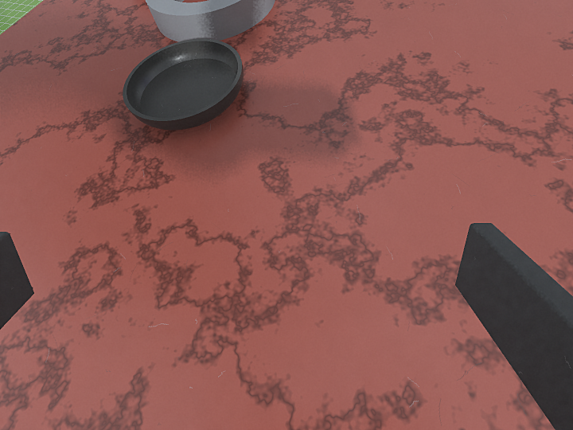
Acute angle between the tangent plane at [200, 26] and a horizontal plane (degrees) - 90°
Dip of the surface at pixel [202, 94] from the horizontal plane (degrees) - 0°
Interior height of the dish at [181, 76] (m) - 0.012 m
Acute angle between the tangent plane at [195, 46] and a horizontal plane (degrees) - 83°
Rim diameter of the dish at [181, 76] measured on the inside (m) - 0.081 m
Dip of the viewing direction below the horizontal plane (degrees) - 58°
